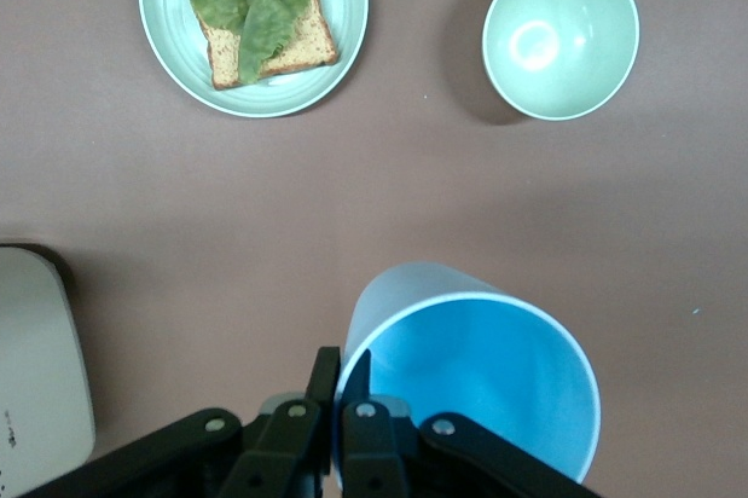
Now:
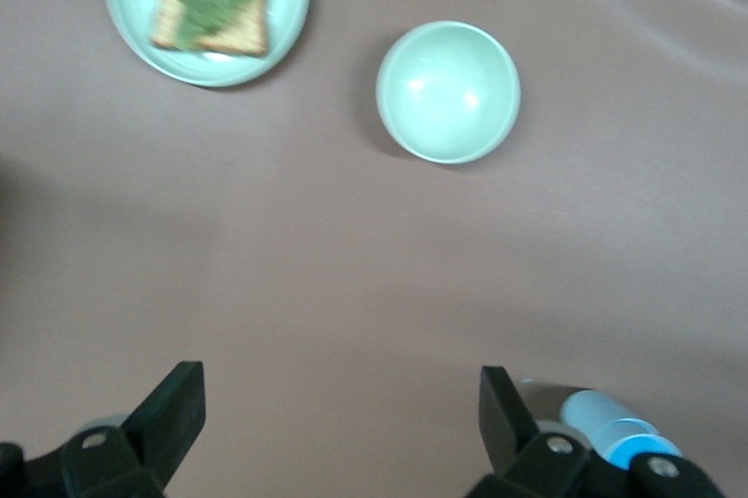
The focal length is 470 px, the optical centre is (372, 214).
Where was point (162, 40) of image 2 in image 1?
[224, 80]
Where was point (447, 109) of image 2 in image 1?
[551, 56]
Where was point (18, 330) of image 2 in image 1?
[173, 416]
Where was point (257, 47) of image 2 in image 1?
[326, 54]
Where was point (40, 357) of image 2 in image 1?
hidden
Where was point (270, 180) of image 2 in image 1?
[379, 192]
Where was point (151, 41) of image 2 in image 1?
[213, 85]
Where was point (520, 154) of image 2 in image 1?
[639, 80]
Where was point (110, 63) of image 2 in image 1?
[174, 122]
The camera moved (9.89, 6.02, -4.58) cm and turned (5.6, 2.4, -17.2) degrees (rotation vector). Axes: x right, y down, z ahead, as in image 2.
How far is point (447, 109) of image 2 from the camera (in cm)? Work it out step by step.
Same point in image 1: (551, 56)
Lens distortion: small
Corrected for the turn = (551, 56) rotated by (-5.6, -2.4, 17.2) degrees = (556, 161)
Shift in x = 556 − 447 = 109 px
Pixels from centre = 556 − 372 = 184 px
Depth = (focal length × move right − pixels from centre × move ahead) ÷ shift = (470 × 9.89 − 184 × (-4.58)) ÷ 109 = (4648.3 − (-842.72)) ÷ 109 = 5491.02 ÷ 109 = 50.4 cm
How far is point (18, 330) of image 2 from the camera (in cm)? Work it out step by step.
Same point in image 1: (173, 416)
Lens distortion: small
Corrected for the turn = (173, 416) rotated by (-5.6, -2.4, 17.2) degrees = (79, 400)
Shift in y = 400 − 330 = 70 px
Pixels from centre = 400 − 214 = 186 px
Depth = (focal length × move down − pixels from centre × move ahead) ÷ shift = (470 × 6.02 − 186 × (-4.58)) ÷ 70 = (2829.4 − (-851.88)) ÷ 70 = 3681.28 ÷ 70 = 52.6 cm
